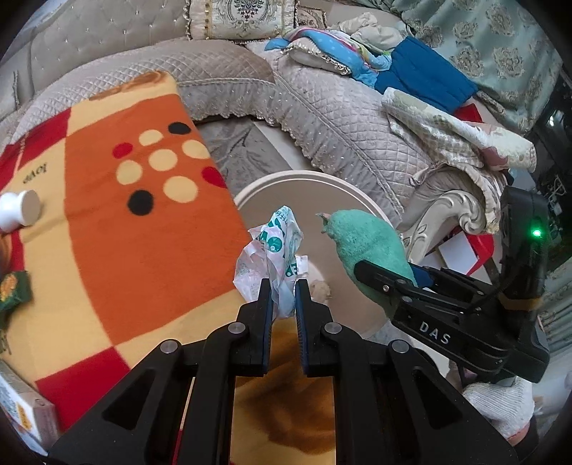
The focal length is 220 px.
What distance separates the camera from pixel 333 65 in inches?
26.64

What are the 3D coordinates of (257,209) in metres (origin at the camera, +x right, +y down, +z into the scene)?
(-0.040, -0.038, 0.338)

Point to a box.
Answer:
(25,411)

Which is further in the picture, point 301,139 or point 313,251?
point 301,139

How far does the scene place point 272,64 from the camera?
861 mm

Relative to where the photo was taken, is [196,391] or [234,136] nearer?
[196,391]

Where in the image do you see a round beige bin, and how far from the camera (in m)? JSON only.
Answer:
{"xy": [304, 178], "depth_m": 0.340}

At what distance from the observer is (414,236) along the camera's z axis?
0.586m

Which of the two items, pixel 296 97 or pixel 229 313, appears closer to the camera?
pixel 229 313

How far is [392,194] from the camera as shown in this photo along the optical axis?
57.6 centimetres

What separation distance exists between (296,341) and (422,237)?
58.7 cm

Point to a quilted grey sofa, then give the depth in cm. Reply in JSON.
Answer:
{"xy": [340, 114], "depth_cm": 66.2}

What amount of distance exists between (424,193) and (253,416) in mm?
636

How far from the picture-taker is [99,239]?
0.476 ft

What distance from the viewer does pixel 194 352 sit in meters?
0.068

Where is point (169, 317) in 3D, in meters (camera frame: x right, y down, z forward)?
(-0.082, 0.060, 0.135)

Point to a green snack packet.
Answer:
(14, 292)

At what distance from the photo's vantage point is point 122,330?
0.119 m

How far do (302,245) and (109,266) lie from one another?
40.5 cm

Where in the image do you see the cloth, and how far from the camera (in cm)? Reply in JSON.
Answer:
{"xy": [368, 243], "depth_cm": 17.2}

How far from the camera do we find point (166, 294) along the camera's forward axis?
142 mm

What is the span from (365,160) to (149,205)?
2.044 feet

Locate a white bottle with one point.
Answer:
(19, 211)
